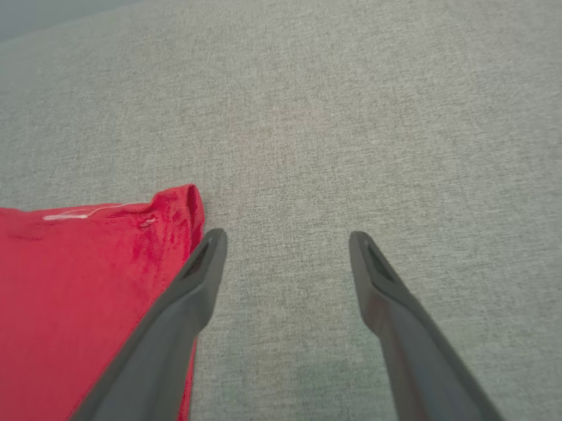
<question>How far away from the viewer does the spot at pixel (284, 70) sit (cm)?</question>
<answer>19.3 centimeters</answer>
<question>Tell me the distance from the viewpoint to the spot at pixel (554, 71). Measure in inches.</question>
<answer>6.7 inches</answer>
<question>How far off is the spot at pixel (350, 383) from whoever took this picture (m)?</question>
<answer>0.123 meters</answer>
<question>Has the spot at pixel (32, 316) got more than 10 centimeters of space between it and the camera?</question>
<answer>Yes</answer>
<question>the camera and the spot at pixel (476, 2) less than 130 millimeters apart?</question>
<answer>No</answer>
